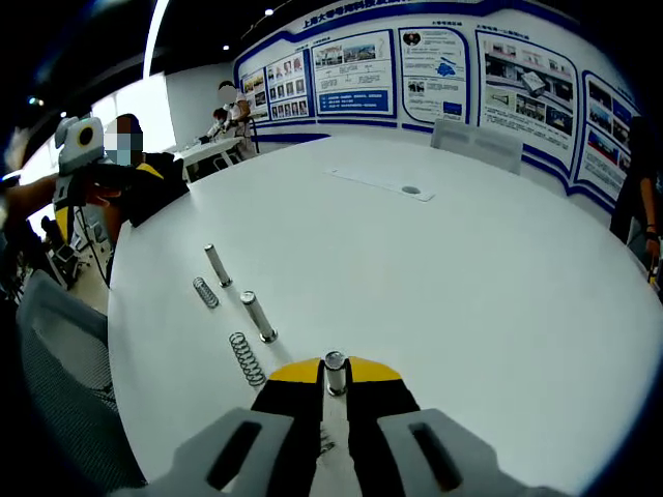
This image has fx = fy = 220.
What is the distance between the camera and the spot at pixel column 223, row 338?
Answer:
about 185 millimeters
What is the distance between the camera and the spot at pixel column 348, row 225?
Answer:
about 328 millimeters
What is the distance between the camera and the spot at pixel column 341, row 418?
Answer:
about 127 millimeters
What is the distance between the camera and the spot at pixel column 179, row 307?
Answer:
about 215 millimeters
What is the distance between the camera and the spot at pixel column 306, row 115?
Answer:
about 2626 millimeters
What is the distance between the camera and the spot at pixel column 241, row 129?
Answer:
about 2050 millimeters
